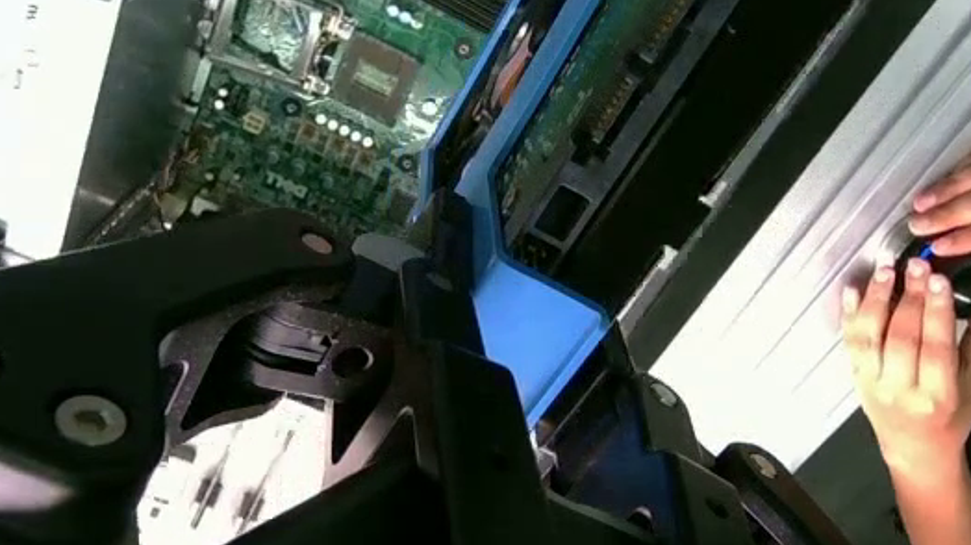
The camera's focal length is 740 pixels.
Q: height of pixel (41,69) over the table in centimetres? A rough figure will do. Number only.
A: 16
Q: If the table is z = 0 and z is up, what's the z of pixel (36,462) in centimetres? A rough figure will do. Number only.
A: 40
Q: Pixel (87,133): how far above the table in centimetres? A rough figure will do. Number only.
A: 16
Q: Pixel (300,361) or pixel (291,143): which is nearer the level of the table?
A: pixel (291,143)
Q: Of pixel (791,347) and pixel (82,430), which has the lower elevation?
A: pixel (791,347)
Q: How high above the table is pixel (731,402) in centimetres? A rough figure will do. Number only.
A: 0
